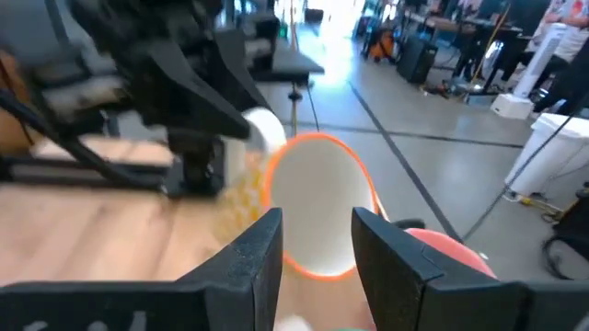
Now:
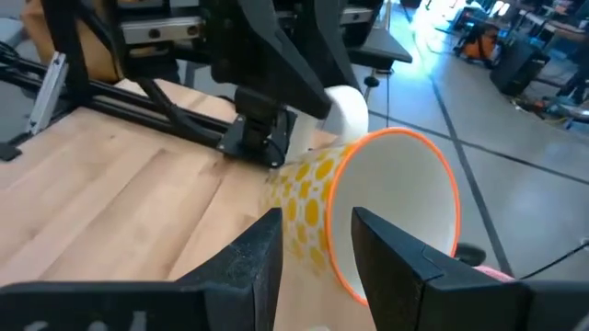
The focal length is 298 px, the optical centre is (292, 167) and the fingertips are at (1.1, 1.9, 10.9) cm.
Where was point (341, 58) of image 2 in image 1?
[249, 85]
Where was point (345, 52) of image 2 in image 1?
[252, 80]
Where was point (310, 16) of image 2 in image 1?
[217, 57]
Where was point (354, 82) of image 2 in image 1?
[264, 102]
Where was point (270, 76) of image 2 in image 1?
[194, 113]
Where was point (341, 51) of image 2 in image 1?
[248, 79]
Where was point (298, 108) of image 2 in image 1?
[228, 136]
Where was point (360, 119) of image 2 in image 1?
[275, 132]
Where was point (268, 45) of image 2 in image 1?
[184, 88]
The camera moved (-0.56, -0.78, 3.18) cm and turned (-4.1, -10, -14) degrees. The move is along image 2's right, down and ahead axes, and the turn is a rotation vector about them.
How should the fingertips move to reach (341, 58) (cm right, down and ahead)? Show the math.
Same point in image 1: (249, 85)
Lens distortion: small
Corrected for the turn = (249, 85) rotated by (4.1, 10, 14) degrees = (325, 60)
Shift in x = 325 - 341 = -16 px
Pixels from centre = 325 - 292 = 33 px
Depth = (focal length × move right - pixels from centre × move ahead) / shift = (298 × (-0.56) - 33 × 3.18) / (-16) = (-166.88 - 104.94) / (-16) = -271.82 / (-16) = 17.0 cm
Right of the camera = (x - centre x) × depth / focal length = (341 - 292) × 17.0 / 298 = 2.8 cm
Down from the camera = (y - centre y) × depth / focal length = (58 - 167) × 17.0 / 298 = -6.2 cm
From the fingertips = (right, down, depth) - fingertips = (2.8, -6.2, 17.0) - (1.1, 1.9, 10.9) = (1.7, -8.1, 6.1) cm
Is that point where the fingertips would close? no
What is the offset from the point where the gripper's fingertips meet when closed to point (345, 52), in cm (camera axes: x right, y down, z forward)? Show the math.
Same point in image 1: (252, 80)
Lens distortion: small
Corrected for the turn = (252, 80) rotated by (4.1, 10, 14) degrees = (329, 56)
Shift in x = 329 - 345 = -16 px
Pixels from centre = 329 - 292 = 37 px
Depth = (focal length × move right - pixels from centre × move ahead) / shift = (298 × (-0.56) - 37 × 3.18) / (-16) = (-166.88 - 117.66) / (-16) = -284.54 / (-16) = 17.8 cm
Right of the camera = (x - centre x) × depth / focal length = (345 - 292) × 17.8 / 298 = 3.2 cm
Down from the camera = (y - centre y) × depth / focal length = (52 - 167) × 17.8 / 298 = -6.9 cm
From the fingertips = (right, down, depth) - fingertips = (3.2, -6.9, 17.8) - (1.1, 1.9, 10.9) = (2.1, -8.8, 6.9) cm
Is that point where the fingertips would close? no
